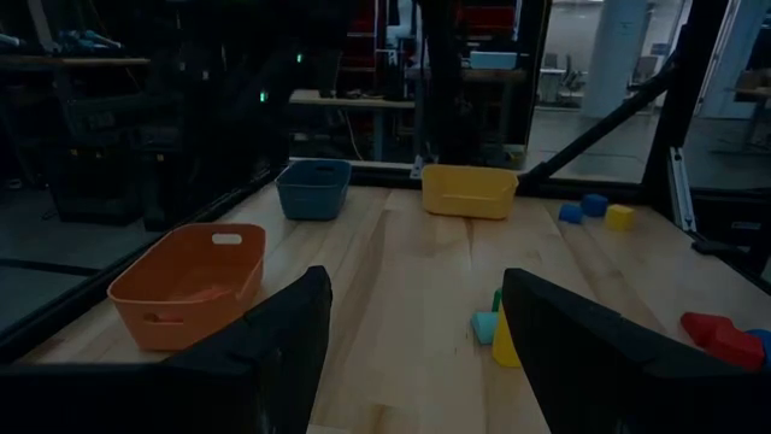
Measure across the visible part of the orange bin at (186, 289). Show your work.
Physical span: about 15.7 cm
Edge pixels: (125, 321), (264, 240)
Apparent span = sqrt((264 - 125)^2 + (321 - 240)^2) = 161 px
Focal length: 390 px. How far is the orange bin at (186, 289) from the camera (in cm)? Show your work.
Depth = focal length * physical span / apparent span = 390 * 15.7 / 161 = 38.0 cm
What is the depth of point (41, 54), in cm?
287.3
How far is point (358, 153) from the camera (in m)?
3.21
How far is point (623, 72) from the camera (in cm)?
355.3
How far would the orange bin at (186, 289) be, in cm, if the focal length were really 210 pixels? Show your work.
Depth = focal length * physical span / apparent span = 210 * 15.7 / 161 = 20.5 cm
